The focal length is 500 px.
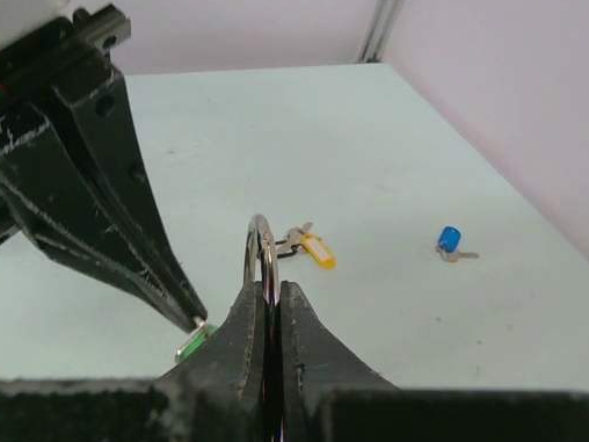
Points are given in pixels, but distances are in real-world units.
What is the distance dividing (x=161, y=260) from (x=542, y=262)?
1.870 feet

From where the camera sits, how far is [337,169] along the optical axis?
66.5 centimetres

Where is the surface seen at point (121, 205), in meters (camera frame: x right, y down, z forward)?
(-0.065, -0.006, 0.184)

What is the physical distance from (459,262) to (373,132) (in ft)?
0.812

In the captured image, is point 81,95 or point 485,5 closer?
point 81,95

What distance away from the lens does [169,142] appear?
61.9 cm

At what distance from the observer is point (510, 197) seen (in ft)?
2.362

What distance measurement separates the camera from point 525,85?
0.707 meters

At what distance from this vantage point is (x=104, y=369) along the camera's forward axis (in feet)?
1.317

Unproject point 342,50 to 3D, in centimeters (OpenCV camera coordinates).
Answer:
(8.8, -31.7, 94.2)

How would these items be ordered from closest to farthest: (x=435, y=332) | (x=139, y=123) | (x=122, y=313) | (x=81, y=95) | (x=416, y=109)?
(x=81, y=95)
(x=122, y=313)
(x=435, y=332)
(x=139, y=123)
(x=416, y=109)

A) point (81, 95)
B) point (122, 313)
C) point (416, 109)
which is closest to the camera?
point (81, 95)

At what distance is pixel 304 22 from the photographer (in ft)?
2.811

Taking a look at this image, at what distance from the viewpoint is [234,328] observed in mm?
102

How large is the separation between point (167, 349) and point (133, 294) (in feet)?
0.721

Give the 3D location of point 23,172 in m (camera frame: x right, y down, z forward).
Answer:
(-0.083, -0.015, 0.149)

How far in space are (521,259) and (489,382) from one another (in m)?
0.200

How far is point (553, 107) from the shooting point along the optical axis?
2.224ft

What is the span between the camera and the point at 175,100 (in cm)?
68.3

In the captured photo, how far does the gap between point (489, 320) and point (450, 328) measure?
5.4 cm

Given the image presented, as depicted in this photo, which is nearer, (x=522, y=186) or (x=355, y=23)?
(x=522, y=186)

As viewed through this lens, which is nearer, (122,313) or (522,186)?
(122,313)

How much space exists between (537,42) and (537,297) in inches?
13.55
